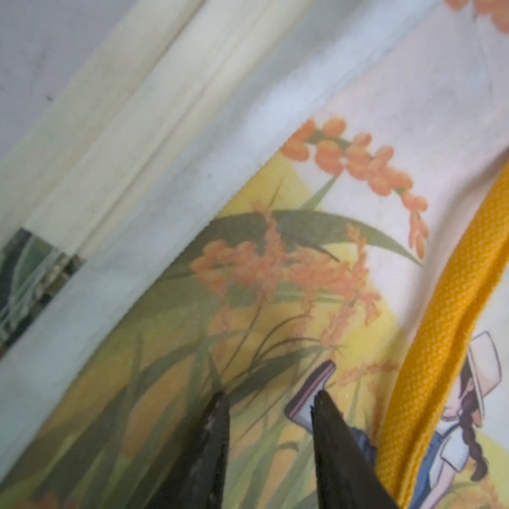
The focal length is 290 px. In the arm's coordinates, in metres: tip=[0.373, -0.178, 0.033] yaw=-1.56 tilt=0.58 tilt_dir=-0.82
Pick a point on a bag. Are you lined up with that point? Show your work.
Bag: pixel (354, 220)
Where the gripper would land: (262, 396)
Error right in the picture ≈ 0.033 m
Error up in the picture ≈ 0.059 m
Picture right, in the arm's axes = (cos(yaw), sin(yaw)) = (cos(-1.56), sin(-1.56)) = (0.011, -1.000)
Picture up, in the arm's axes = (-sin(yaw), cos(yaw)) = (1.000, 0.011)
Move = error right · picture right + error up · picture up = 0.033 · (0.011, -1.000) + 0.059 · (1.000, 0.011) = (0.059, -0.032) m
Target = tip + move = (0.373, -0.178) + (0.059, -0.032) = (0.432, -0.210) m
Distance to move = √(0.059² + (-0.032)²) = 0.067 m
Lined up (within 0.02 m)? 0.067 ≥ 0.02, so no
